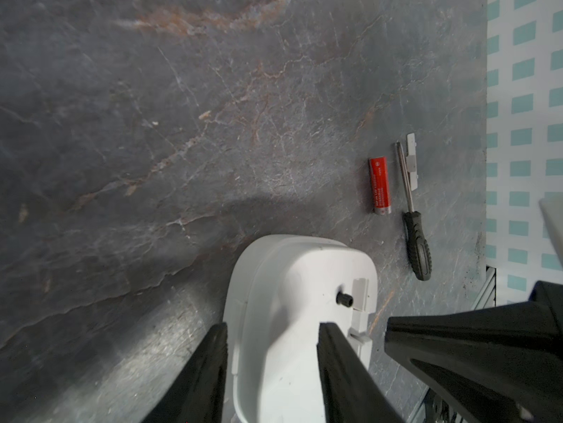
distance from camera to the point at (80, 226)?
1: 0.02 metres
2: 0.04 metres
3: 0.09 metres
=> 3: 0.09 metres
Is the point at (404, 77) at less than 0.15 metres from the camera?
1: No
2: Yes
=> 1: No
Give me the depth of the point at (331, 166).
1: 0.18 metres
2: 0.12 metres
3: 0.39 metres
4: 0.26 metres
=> 1: 0.18 metres
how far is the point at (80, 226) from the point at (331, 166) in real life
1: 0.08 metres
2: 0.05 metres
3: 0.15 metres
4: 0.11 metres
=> 3: 0.15 metres
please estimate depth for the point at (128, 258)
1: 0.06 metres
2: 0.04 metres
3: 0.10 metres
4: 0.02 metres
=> 3: 0.10 metres
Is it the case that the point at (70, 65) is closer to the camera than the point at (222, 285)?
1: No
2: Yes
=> 2: Yes
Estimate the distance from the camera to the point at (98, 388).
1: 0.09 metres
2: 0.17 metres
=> 1: 0.09 metres
